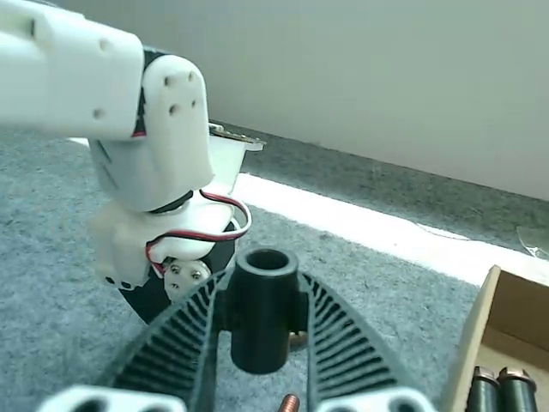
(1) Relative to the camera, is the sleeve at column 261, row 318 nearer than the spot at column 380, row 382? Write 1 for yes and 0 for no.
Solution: 0
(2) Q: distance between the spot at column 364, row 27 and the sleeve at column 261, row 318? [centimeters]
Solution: It's about 38.3 centimeters.
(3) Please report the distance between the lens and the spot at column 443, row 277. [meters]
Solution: Roughly 0.314 meters from the viewpoint.
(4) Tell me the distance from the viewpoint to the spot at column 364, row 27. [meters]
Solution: Around 0.415 meters.
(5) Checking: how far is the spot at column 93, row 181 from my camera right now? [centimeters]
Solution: Somewhere near 40.6 centimeters.
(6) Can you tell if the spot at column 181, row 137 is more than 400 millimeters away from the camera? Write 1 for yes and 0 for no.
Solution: 0
